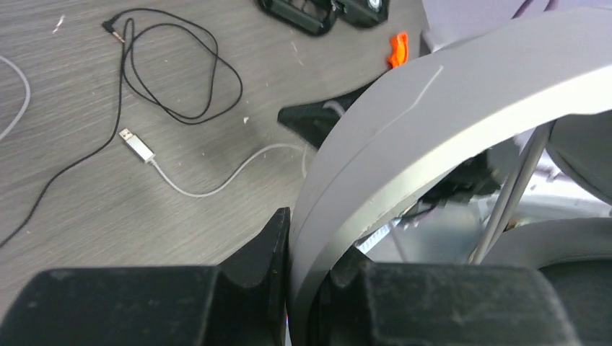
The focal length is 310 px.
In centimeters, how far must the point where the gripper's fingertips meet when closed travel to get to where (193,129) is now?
33.0

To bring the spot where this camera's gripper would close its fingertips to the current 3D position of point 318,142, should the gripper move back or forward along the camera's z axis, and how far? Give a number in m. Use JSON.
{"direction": "forward", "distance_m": 0.187}

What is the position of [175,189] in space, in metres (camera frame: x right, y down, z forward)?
(-0.176, 0.019, 0.419)

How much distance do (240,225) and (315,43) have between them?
33.3 cm

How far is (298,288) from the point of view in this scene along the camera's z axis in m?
0.084

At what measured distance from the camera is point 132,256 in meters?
0.392

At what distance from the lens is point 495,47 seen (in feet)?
0.234

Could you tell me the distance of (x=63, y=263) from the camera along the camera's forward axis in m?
0.354

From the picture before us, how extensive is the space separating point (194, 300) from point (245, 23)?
1.667ft

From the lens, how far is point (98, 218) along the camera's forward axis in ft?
1.219

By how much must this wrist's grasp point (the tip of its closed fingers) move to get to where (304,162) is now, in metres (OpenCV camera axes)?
(0.000, -0.039, 0.383)

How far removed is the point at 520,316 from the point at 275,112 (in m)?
0.489

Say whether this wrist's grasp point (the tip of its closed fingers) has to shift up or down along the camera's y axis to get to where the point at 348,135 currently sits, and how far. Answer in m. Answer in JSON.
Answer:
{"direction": "up", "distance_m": 0.029}

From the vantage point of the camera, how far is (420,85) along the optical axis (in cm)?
7.6

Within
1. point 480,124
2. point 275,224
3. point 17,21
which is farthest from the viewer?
point 17,21

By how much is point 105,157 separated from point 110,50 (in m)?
0.131

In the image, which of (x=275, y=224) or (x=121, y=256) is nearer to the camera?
(x=275, y=224)

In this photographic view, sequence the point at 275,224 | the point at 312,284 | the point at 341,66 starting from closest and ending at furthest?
1. the point at 312,284
2. the point at 275,224
3. the point at 341,66

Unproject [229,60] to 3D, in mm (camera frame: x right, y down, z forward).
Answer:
(-112, -169, 457)

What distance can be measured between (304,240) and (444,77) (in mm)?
54

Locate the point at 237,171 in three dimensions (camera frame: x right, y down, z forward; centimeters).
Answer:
(-10.2, -0.5, 46.8)

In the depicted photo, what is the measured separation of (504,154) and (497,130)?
11.28 inches

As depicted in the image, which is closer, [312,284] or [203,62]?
[312,284]

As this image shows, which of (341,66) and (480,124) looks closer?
(480,124)

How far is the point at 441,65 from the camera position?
77 millimetres

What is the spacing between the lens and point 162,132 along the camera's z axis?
409 mm

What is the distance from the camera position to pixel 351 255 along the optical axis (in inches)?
3.34
